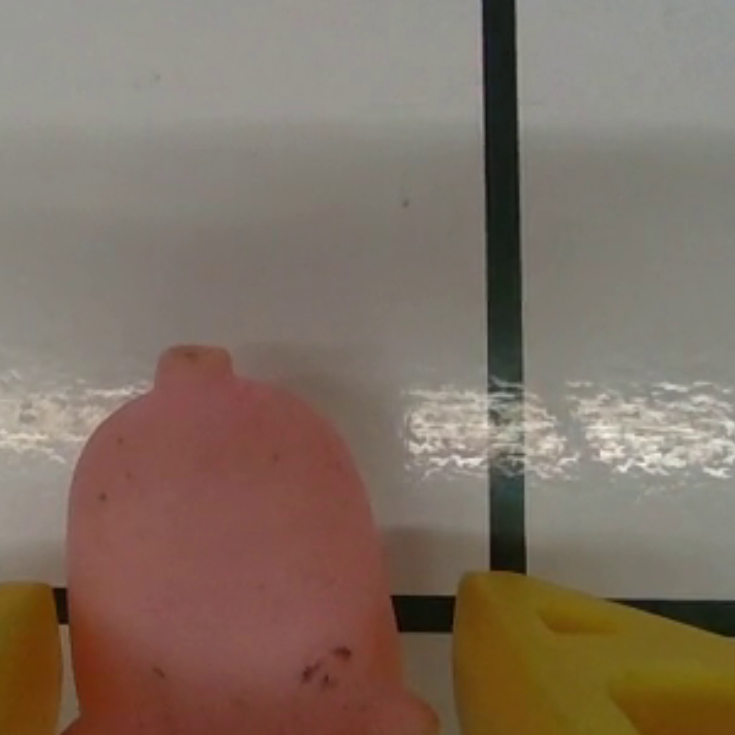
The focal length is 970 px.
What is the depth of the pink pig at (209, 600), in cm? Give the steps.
Real size: about 2.9 cm
Edge pixels: (69, 587), (393, 617)
Apparent size = sqrt((393 - 69)^2 + (617 - 587)^2) = 325 px
Depth = focal length * real size / apparent size = 970 * 2.9 / 325 = 8.7 cm
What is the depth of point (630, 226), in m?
0.110
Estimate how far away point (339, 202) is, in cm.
11.2
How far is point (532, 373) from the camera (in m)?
0.109
